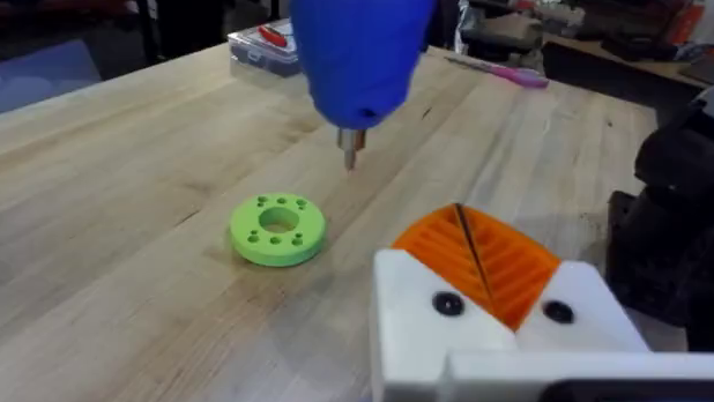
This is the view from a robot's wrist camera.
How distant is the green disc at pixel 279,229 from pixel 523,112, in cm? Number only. 51.3
